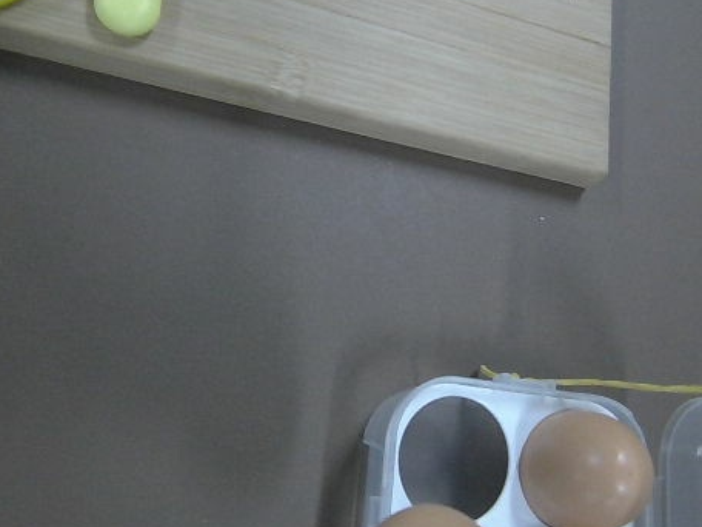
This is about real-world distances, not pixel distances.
How far is the spot at pixel (556, 478) away from the spot at pixel (464, 265)?
9.5 centimeters

How far is the spot at pixel (308, 114) away from the spot at pixel (353, 14)?
4.6 centimeters

How far is the spot at pixel (22, 110) away from the spot at pixel (262, 19)?
9.3 centimeters

